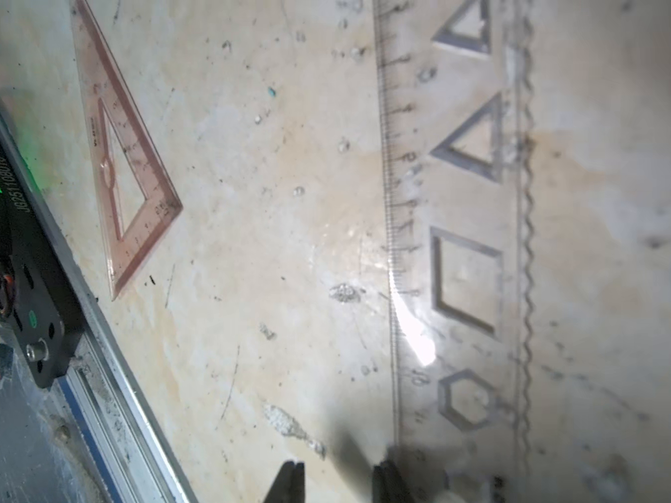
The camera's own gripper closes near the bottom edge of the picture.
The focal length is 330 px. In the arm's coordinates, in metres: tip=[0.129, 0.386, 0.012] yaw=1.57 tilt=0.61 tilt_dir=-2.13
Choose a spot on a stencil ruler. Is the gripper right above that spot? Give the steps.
Stencil ruler: at (449, 48)
Going straight down, the gripper lands at: (347, 465)
Offset right in the image ~ 0.024 m
Offset up in the image ~ 0.101 m
Image right, in the arm's axes = (cos(yaw), sin(yaw)) = (cos(1.57), sin(1.57)) = (0.001, 1.000)
Image up, in the arm's axes = (-sin(yaw), cos(yaw)) = (-1.000, 0.001)
Move = offset right * image right + offset up * image up = 0.024 * (0.001, 1.000) + 0.101 * (-1.000, 0.001) = (-0.101, 0.024) m
Goal = tip + move = (0.129, 0.386) + (-0.101, 0.024) = (0.028, 0.410) m
Distance to move = sqrt((-0.101)**2 + 0.024**2) = 0.104 m
Lined up (within 0.02 m)? 0.104 >= 0.02, so no
